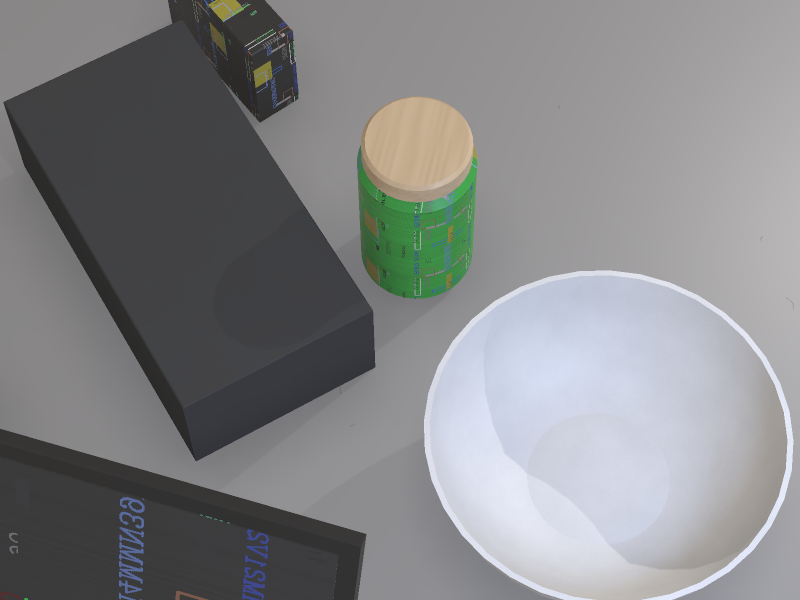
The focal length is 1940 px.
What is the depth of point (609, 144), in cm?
114.3
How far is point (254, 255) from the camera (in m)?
1.030
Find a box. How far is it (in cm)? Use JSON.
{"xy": [193, 238], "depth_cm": 103.5}
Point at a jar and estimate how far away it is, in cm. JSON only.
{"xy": [417, 197], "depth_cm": 99.7}
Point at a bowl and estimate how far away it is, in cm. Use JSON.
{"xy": [608, 438], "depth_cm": 104.8}
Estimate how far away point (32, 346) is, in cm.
108.2
